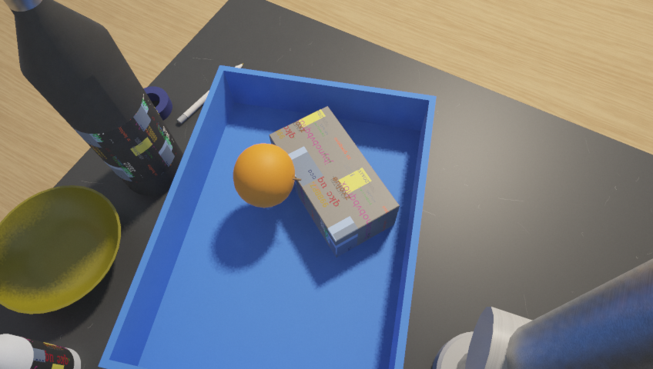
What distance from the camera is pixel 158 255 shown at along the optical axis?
525mm

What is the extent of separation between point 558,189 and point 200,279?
487mm

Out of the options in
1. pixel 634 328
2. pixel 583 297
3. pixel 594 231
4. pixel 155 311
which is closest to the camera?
pixel 634 328

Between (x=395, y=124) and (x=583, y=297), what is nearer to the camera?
(x=583, y=297)

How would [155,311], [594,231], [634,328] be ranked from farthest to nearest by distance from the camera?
1. [594,231]
2. [155,311]
3. [634,328]

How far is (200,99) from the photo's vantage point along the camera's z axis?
2.249 feet

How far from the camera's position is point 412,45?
1557mm

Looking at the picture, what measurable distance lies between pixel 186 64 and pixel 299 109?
21.1cm

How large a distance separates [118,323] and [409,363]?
1.056 ft

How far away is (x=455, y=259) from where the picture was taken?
570 millimetres

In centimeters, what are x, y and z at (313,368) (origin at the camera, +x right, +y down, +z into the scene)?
(-1.4, 21.0, 51.4)

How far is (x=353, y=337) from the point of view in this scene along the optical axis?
52.8 centimetres

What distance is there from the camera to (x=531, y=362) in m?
0.289

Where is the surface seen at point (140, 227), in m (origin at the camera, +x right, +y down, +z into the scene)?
(-0.249, 0.057, 0.603)

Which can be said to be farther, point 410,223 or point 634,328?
point 410,223

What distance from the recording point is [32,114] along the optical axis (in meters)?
1.473

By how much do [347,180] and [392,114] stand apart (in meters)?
0.140

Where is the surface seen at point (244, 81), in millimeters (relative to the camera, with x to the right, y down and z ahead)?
(-116, -146, 636)

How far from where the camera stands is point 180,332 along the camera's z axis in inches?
21.14

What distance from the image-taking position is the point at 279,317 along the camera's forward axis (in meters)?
0.542

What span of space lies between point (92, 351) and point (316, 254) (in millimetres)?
289

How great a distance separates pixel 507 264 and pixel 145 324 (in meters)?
0.443
